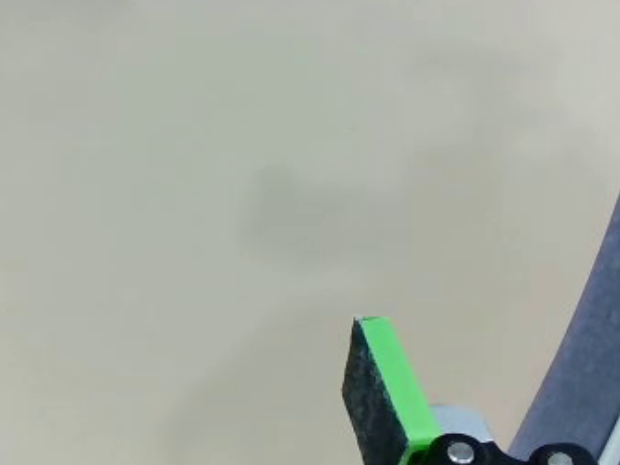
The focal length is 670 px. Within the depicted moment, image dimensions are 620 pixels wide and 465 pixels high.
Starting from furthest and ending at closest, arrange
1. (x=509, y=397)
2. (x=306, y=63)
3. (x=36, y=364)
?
(x=509, y=397), (x=306, y=63), (x=36, y=364)

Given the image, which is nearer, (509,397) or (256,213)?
(256,213)

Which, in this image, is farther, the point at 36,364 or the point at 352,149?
the point at 352,149

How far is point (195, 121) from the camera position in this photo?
0.367m

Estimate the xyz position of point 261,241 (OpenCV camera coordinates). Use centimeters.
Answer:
(-2.7, 0.5, 37.5)

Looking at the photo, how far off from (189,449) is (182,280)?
0.318 ft

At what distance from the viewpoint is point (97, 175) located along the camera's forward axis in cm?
35.3

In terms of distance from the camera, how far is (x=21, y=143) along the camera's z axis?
34.2 cm

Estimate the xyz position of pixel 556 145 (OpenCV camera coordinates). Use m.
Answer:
(0.166, -0.054, 0.425)

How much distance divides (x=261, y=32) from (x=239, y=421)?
0.224m

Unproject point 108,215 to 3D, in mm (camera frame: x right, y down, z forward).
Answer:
(-110, -8, 354)

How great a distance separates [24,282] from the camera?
0.342 m

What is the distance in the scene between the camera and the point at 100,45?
354 mm

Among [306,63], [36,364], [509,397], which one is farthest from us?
[509,397]

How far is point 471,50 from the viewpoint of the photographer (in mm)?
410

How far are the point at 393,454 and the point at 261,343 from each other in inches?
10.46

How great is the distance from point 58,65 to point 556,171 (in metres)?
0.319

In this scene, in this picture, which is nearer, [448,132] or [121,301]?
[121,301]

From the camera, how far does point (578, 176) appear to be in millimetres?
429

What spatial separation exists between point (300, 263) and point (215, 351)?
68 millimetres

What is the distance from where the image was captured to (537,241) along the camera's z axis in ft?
1.377

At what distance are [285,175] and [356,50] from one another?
0.286ft

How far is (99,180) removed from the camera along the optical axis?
35.3cm
